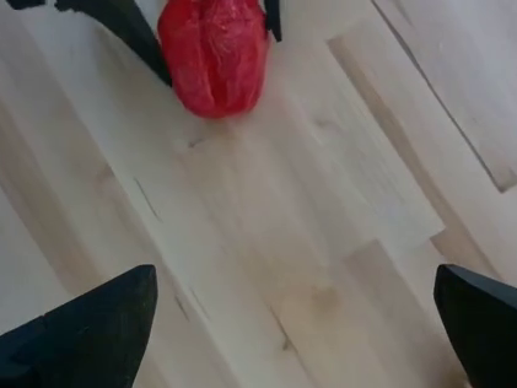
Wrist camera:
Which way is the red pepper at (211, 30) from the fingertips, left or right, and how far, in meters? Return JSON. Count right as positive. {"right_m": -0.043}
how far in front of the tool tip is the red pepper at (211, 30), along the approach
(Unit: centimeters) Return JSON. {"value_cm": 15.7}
